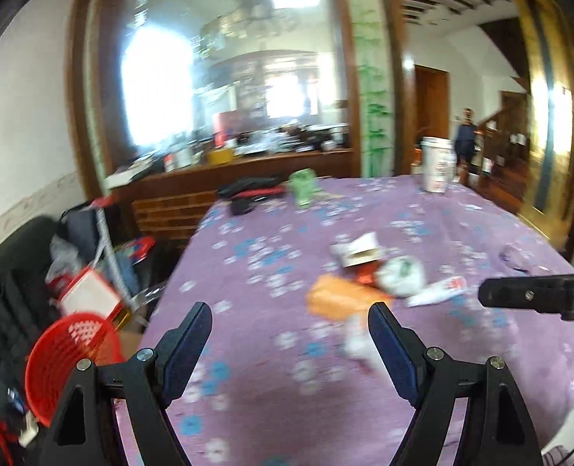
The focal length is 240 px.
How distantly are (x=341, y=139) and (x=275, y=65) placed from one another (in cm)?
47.2

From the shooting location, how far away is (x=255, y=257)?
17.63 inches

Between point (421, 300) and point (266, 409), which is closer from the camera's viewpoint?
point (266, 409)

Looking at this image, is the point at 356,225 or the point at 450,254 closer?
the point at 450,254

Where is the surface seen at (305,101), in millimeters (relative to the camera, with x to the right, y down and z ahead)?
(82, -609, 979)

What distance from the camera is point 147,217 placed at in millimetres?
1073

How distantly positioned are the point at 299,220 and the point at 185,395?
45.2cm

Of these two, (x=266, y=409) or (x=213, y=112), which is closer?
(x=266, y=409)

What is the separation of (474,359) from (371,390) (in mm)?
143

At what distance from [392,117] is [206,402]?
1.238 metres

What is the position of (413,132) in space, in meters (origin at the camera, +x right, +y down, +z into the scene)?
(0.558, -0.455, 0.882)

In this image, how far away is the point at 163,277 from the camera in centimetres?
95.7

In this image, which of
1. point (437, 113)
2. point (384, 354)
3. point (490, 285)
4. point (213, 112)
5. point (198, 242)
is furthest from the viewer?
point (437, 113)

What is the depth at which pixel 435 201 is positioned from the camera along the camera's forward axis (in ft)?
1.978

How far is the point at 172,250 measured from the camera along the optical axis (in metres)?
1.066

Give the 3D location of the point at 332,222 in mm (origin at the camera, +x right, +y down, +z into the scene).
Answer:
(106, -26, 549)

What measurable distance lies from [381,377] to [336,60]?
3.889ft

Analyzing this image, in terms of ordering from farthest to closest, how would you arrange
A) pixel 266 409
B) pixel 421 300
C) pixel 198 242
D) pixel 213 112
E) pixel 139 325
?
pixel 213 112 > pixel 139 325 > pixel 198 242 > pixel 421 300 > pixel 266 409

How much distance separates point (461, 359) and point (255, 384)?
250mm

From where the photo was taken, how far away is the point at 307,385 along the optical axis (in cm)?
21.6

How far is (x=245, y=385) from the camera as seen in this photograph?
220 mm

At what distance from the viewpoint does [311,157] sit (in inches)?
36.12

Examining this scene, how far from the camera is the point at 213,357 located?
0.836 ft
